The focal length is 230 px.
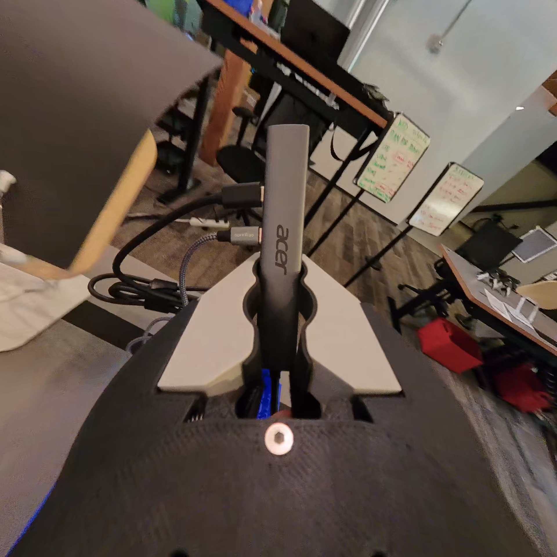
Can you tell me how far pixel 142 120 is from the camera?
30.5 centimetres

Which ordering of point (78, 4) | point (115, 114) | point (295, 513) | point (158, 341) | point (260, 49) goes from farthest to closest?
1. point (260, 49)
2. point (78, 4)
3. point (115, 114)
4. point (158, 341)
5. point (295, 513)

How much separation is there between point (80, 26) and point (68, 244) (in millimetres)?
298

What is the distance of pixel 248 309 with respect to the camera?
3.85 inches

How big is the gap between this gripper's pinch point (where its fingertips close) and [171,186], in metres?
2.197

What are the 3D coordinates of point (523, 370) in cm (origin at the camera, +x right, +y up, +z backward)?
(238.7, -89.4, -227.6)

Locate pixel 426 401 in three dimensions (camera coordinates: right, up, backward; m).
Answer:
(0.038, -0.032, -0.061)

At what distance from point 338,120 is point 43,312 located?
1.386m

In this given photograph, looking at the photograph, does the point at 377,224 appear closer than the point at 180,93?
No

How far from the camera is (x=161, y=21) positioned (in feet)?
1.242

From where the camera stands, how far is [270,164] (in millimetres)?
111

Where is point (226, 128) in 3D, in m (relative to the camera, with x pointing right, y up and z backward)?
(-0.519, 1.492, -2.327)

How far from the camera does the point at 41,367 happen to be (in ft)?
1.128

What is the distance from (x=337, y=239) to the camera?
2.904 m

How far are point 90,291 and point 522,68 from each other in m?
4.917

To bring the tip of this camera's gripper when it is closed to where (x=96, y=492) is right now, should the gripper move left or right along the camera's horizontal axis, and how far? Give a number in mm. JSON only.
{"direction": "left", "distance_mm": 33}

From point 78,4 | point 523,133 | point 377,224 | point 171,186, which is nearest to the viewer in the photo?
point 78,4

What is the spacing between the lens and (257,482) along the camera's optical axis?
43 mm

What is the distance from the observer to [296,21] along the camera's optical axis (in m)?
1.125

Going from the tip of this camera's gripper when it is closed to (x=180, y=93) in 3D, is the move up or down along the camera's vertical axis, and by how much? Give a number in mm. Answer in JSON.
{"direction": "up", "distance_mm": 249}

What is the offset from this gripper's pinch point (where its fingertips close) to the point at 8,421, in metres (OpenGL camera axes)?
(-0.343, -0.197, -0.145)

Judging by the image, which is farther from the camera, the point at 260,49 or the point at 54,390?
the point at 260,49

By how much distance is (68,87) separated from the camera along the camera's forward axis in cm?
28.9

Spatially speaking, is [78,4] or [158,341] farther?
[78,4]

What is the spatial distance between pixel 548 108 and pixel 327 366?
7.877 metres

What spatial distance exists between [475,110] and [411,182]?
1094 millimetres

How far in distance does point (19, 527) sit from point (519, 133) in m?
7.866
